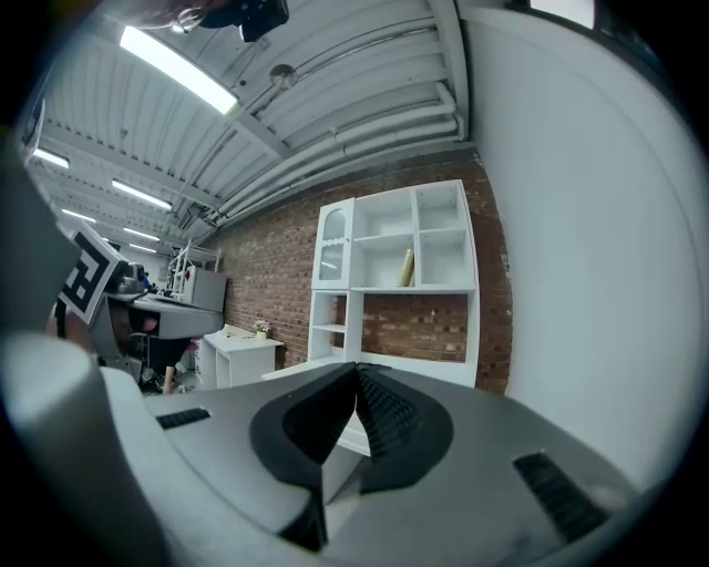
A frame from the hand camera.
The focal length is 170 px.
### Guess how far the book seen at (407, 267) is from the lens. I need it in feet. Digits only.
3.0

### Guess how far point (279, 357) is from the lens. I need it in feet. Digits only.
5.3

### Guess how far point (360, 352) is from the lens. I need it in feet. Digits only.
3.8

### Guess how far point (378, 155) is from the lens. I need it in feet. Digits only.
4.3

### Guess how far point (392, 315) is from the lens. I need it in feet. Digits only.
3.9

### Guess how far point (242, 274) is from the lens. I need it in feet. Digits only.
7.2

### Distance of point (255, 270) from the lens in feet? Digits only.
6.7

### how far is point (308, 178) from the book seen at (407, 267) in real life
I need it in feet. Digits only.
5.0

